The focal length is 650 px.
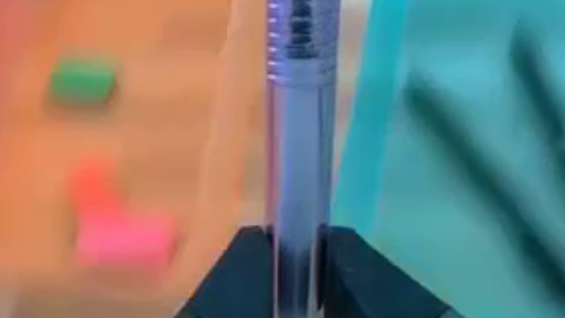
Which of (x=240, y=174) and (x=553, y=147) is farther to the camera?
(x=240, y=174)

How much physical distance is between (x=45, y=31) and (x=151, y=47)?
8.7 cm

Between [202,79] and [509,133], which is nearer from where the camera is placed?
[509,133]

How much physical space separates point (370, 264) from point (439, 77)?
0.279 meters

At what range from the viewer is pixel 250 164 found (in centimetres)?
35.8

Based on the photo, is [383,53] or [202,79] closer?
[383,53]

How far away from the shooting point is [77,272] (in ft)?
1.157

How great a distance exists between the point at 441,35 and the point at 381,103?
0.059m

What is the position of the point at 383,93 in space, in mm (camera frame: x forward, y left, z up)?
(347, -52, 34)

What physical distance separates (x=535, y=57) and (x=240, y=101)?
0.514 ft

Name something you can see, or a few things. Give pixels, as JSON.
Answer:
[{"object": "clear pen", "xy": [302, 25]}]

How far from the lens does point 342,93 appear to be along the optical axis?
36.4 cm

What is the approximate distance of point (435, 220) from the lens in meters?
0.324

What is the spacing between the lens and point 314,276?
10.2cm

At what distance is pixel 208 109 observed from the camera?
14.98 inches

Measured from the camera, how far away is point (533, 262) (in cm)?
30.6

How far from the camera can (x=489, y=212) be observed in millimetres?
319

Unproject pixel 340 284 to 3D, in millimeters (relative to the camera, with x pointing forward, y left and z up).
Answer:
(89, -8, -17)
